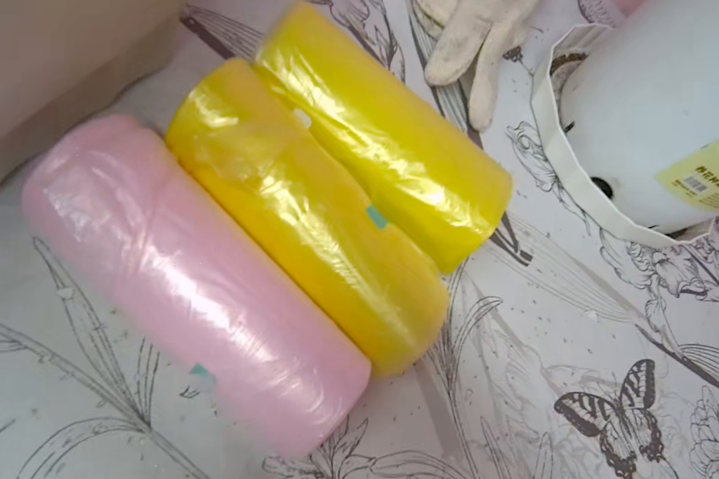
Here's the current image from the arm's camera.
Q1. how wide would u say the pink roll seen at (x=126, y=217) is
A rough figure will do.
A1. 0.05 m

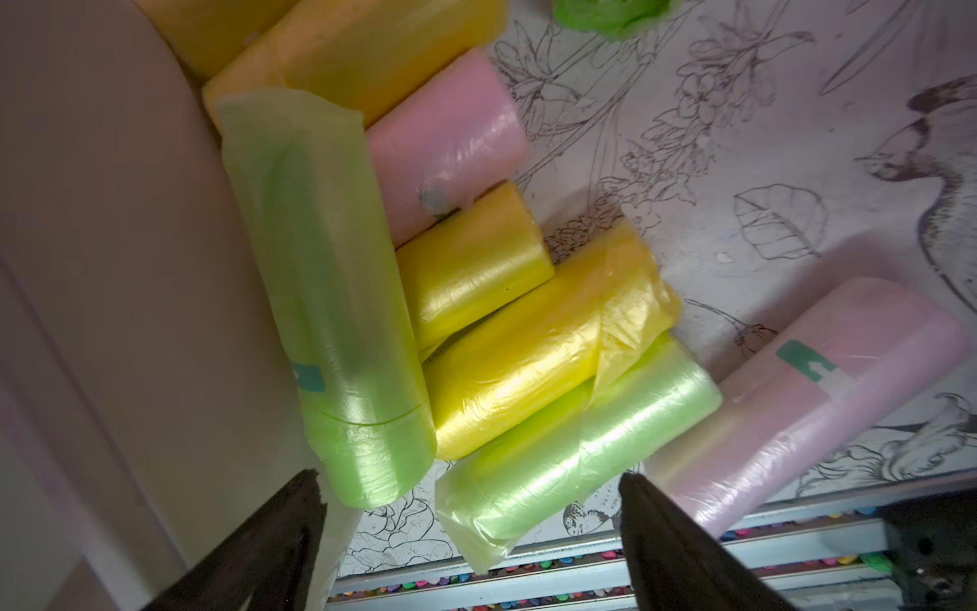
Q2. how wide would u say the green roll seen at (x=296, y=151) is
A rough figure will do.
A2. 0.05 m

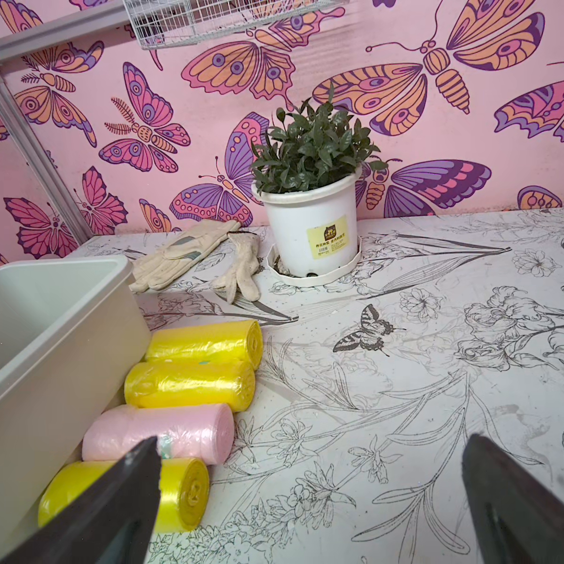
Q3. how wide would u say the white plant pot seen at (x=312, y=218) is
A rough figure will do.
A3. 0.13 m

